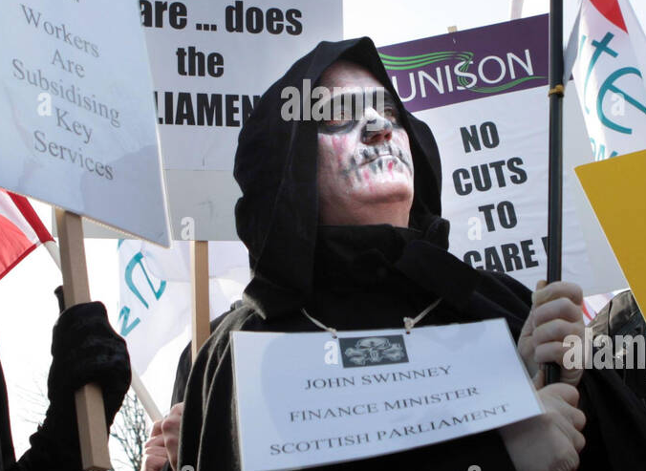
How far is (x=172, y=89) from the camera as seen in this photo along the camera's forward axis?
4654mm

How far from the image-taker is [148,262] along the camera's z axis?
308 inches

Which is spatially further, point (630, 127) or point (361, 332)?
point (630, 127)

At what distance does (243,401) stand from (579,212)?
4.04 meters

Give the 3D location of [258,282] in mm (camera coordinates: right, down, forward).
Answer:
(-171, 123, 3342)

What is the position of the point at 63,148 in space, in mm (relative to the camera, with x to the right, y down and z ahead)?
(-710, -238, 3427)

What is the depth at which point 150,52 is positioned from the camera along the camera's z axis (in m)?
4.66

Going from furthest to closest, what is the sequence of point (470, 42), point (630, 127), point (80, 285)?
point (470, 42) > point (630, 127) > point (80, 285)

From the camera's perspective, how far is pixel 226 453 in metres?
3.08

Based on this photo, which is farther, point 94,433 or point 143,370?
point 143,370

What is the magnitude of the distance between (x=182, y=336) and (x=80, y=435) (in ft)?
15.3

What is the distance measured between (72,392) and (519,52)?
4.07 metres

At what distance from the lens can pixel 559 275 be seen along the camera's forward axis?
3099 millimetres

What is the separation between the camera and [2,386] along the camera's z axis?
3.53 metres

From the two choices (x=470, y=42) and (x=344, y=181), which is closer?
(x=344, y=181)

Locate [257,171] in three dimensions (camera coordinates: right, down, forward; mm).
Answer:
(-183, -179, 3499)

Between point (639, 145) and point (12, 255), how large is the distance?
8.40ft

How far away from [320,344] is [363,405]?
0.67 feet

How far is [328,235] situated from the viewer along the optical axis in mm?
3330

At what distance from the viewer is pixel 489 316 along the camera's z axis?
3.33 metres

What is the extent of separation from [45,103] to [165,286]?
14.7ft

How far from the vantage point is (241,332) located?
2.99 metres

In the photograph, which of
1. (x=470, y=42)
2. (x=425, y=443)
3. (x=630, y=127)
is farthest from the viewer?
(x=470, y=42)
